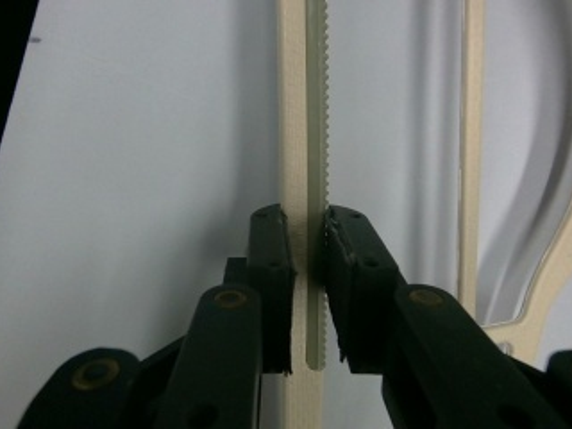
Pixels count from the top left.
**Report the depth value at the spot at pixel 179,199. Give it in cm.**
around 10.5 cm

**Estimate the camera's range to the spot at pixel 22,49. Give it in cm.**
around 9.3 cm

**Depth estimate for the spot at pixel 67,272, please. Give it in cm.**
around 9.9 cm

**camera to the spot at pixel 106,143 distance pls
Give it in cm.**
around 9.9 cm

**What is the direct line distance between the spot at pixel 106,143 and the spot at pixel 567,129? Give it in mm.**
around 140 mm

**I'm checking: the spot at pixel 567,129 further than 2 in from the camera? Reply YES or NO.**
YES

